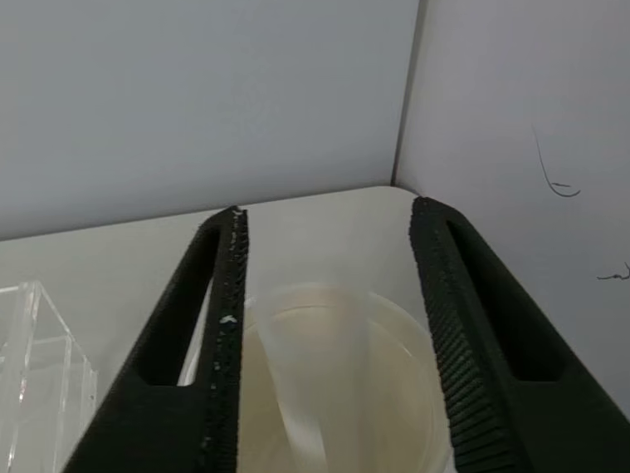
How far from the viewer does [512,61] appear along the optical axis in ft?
0.708

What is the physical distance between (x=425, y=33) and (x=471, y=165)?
8.0cm

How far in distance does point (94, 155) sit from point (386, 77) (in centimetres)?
17.1

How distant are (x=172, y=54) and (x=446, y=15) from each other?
13.6 centimetres

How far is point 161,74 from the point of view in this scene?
0.275 meters

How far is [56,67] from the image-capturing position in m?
0.258

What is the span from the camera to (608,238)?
180 mm

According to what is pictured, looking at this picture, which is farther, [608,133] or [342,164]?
[342,164]

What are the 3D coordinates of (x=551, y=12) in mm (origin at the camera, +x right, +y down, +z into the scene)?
(80, -76, 188)

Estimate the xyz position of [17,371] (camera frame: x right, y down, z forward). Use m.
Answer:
(-0.101, 0.046, 0.177)

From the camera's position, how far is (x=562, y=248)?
20.6cm

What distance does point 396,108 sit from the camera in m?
0.327

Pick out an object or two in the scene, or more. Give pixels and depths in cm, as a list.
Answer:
- empty test tube [296, 401]: 16.9 cm

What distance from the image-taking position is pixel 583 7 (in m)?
0.172

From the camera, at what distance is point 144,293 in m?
0.288

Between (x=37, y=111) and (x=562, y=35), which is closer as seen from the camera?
(x=562, y=35)

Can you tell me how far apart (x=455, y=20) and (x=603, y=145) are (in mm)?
112

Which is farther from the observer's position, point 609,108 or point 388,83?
point 388,83
